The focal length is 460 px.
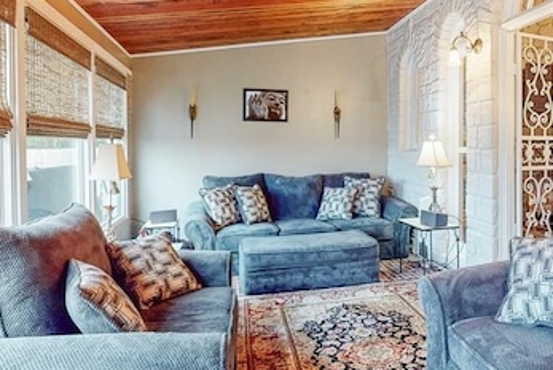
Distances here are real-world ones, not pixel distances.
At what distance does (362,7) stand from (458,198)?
2134 mm

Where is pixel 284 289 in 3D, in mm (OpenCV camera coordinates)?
(91, 849, 3876)

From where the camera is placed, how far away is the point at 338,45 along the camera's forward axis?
5.55 m

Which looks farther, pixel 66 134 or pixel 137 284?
pixel 66 134

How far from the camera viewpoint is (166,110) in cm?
548

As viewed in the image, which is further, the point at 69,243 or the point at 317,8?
the point at 317,8

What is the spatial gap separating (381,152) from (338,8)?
2071 millimetres

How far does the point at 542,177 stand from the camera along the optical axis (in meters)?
3.38

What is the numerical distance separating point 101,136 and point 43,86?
1296 millimetres

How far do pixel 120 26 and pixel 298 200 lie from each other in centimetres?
248

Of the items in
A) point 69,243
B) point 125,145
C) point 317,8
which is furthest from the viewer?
point 125,145

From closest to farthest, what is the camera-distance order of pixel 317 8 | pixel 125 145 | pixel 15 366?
pixel 15 366 < pixel 317 8 < pixel 125 145

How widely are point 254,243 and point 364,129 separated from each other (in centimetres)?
246

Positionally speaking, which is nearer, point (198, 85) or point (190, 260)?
point (190, 260)

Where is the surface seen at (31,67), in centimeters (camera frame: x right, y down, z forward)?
(-141, -70, 286)

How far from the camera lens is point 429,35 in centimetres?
440

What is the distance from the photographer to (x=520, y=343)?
5.51ft

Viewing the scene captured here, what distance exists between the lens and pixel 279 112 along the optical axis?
557cm

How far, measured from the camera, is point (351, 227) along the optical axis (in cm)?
467

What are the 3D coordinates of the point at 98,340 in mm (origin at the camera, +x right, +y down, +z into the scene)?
(-594, 524, 1723)

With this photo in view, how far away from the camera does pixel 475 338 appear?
70.6 inches

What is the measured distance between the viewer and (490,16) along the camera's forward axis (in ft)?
10.7

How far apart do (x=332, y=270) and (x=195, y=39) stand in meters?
2.87
